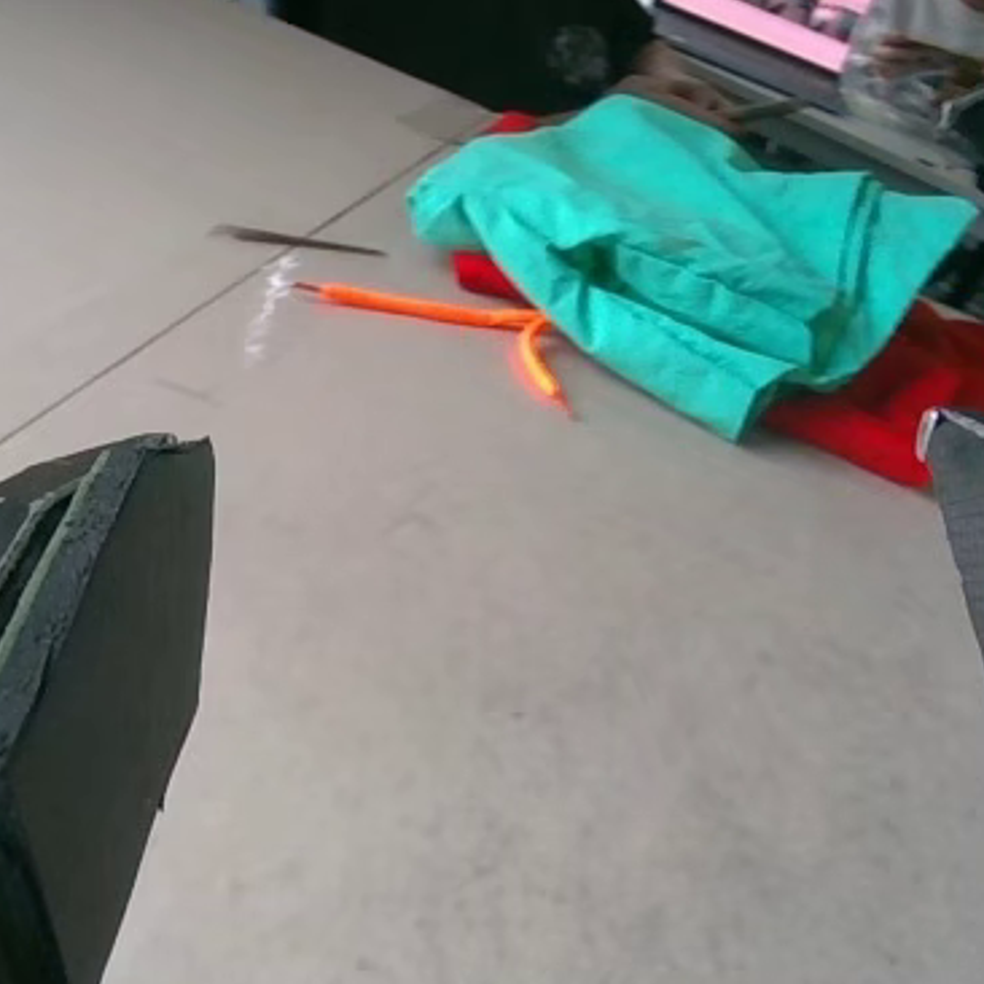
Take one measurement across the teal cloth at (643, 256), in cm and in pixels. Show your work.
Actual span ≈ 19.5 cm
Opposite edges: (418, 186), (890, 333)
Apparent span = sqrt((890 - 418)^2 + (333 - 186)^2) = 494 px
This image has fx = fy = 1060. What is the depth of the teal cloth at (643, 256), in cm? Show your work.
Depth = focal length * actual span / apparent span = 1060 * 19.5 / 494 = 41.8 cm
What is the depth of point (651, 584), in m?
0.295
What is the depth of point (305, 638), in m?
0.237
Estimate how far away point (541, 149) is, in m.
0.466
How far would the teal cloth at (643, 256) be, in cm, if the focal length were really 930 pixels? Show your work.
Depth = focal length * actual span / apparent span = 930 * 19.5 / 494 = 36.7 cm
